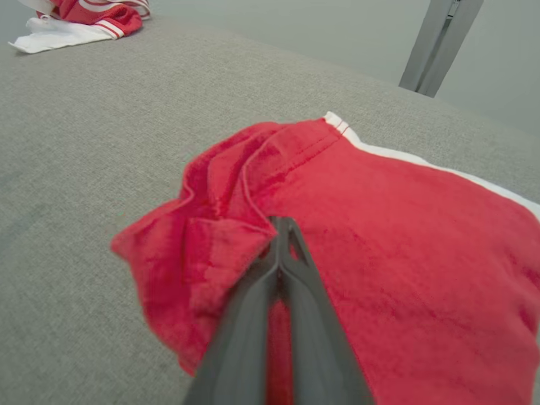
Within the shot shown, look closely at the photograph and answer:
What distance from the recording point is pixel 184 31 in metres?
0.377

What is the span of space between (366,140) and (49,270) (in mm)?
233

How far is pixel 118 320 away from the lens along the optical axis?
0.449 feet

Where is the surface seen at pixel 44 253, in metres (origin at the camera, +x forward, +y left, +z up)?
(0.159, 0.132, -0.030)

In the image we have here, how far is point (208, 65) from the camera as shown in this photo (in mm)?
304

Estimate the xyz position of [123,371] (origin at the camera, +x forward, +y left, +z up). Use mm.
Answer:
(124, 67, -78)

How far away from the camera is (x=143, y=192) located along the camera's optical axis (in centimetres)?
18.4

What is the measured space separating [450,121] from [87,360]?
329 mm

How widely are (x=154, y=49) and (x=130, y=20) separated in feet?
0.290

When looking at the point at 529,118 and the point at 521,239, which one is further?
the point at 529,118

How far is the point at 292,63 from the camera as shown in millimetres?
324

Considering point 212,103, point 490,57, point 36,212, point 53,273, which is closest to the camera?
point 53,273

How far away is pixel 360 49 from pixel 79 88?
529 mm

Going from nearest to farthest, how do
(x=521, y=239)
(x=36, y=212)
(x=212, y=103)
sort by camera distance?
(x=521, y=239) < (x=36, y=212) < (x=212, y=103)

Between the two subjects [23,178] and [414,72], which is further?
[414,72]

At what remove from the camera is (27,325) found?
0.136 meters

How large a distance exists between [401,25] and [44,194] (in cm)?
60.9

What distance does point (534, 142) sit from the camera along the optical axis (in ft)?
0.834

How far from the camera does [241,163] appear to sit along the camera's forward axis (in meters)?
0.122

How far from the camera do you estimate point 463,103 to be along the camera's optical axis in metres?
0.535

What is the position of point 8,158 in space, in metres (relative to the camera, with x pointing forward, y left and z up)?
(0.205, 0.201, 0.034)

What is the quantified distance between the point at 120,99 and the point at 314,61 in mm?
225

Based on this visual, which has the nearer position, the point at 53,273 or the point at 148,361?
the point at 148,361
